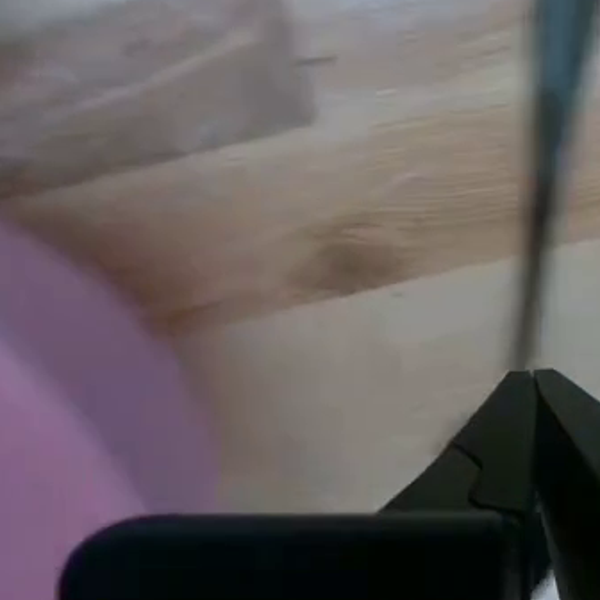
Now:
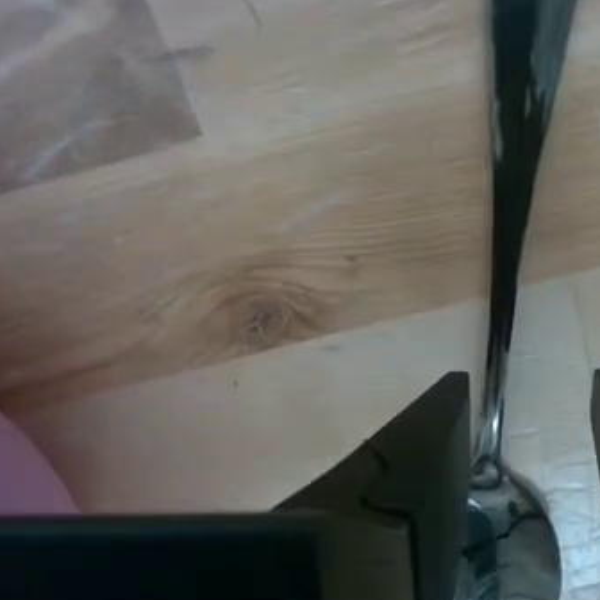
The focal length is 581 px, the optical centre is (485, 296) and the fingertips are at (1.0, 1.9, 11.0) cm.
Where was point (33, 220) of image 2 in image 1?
[182, 183]
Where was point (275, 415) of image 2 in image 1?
[350, 350]
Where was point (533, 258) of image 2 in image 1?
[558, 226]
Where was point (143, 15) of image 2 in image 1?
[285, 34]
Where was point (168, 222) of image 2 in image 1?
[284, 188]
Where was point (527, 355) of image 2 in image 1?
[554, 305]
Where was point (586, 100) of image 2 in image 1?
out of view
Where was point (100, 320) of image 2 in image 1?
[224, 265]
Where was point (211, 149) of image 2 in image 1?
[323, 132]
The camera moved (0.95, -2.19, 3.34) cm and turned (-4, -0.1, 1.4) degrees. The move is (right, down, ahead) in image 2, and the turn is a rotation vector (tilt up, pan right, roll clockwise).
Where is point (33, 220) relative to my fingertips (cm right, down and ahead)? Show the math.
Same point in image 1: (182, 183)
Lens distortion: small
Corrected for the turn = (182, 183) rotated by (4, 0.1, -1.4) degrees = (175, 148)
Parallax in x = 175 - 33 = 142 px
Pixels from centre = 175 - 485 = -310 px
Depth = (focal length * move right - pixels from centre * move ahead) / parallax = (581 * 0.95 - (-310) * 3.34) / 142 = (551.95 - (-1035.4)) / 142 = 1587.35 / 142 = 11.2 cm
Right of the camera: about -8.9 cm
Down from the camera: about -1.5 cm
From the fingertips = (right, down, depth) - fingertips = (-8.9, -1.5, 11.2) - (1.0, 1.9, 11.0) = (-9.9, -3.4, 0.2) cm
If I closed now, would that point be between the fingertips? no
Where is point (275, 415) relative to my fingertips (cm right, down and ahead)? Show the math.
Same point in image 1: (350, 350)
Lens distortion: small
Corrected for the turn = (350, 350) rotated by (4, 0.1, -1.4) degrees = (352, 313)
Parallax in y = 313 - 415 = -102 px
Pixels from centre = 313 - 296 = 17 px
Depth = (focal length * move down - pixels from centre * move ahead) / parallax = (581 * (-2.19) - 17 * 3.34) / (-102) = (-1272.39 - 56.78) / (-102) = -1329.17 / (-102) = 13.0 cm
Right of the camera = (x - centre x) * depth / focal length = (275 - 485) * 13.0 / 581 = -4.7 cm
Down from the camera = (y - centre y) * depth / focal length = (415 - 296) * 13.0 / 581 = 2.7 cm
From the fingertips = (right, down, depth) - fingertips = (-4.7, 2.7, 13.0) - (1.0, 1.9, 11.0) = (-5.7, 0.8, 2.0) cm
If I closed now, would that point be between the fingertips? no
